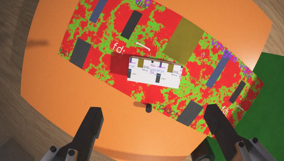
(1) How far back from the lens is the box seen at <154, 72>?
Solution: around 309 millimeters
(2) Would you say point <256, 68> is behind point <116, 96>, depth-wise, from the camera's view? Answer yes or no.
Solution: yes
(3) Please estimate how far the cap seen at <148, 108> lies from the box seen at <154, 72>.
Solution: around 103 millimeters
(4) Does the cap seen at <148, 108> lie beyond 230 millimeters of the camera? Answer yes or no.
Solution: yes
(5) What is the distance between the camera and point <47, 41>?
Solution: around 351 millimeters
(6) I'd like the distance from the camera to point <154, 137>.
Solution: around 406 millimeters
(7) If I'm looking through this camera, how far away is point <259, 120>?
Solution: around 397 millimeters
